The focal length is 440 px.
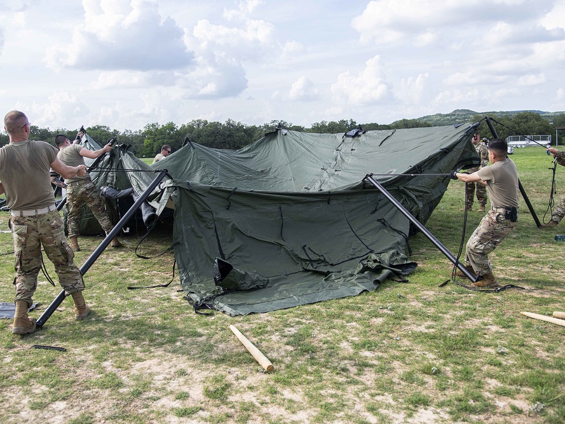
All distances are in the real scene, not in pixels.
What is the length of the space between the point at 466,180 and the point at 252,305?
2.90 metres

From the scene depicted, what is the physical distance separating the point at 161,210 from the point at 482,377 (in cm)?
431

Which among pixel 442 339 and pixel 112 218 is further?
pixel 112 218

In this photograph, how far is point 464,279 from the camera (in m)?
5.59

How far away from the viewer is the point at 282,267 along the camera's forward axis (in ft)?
19.5

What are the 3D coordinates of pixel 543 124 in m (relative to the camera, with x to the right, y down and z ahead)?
(44.54, -14.84, 74.01)

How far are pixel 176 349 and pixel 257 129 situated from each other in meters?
37.8

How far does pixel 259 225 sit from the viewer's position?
6222 millimetres

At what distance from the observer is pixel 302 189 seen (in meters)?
8.24

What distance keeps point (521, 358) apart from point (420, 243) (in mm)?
4174

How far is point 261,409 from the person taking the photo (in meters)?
3.00

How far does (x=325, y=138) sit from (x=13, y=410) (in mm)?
7884

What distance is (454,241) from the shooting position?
7618 mm

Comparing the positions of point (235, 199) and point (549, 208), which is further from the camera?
point (549, 208)

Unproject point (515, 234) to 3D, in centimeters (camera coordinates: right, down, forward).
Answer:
(425, 42, 794)

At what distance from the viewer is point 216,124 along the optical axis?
4546 centimetres

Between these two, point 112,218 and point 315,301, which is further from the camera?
point 112,218

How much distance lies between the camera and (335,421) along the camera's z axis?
2.83m

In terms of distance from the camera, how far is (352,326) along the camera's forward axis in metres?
4.29

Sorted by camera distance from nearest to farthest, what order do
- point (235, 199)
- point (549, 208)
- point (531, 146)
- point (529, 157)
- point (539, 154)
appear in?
point (235, 199) < point (549, 208) < point (529, 157) < point (539, 154) < point (531, 146)

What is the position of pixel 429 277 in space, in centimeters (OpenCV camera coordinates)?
(191, 85, 568)

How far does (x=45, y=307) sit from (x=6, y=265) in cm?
231

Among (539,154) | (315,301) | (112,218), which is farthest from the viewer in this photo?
(539,154)
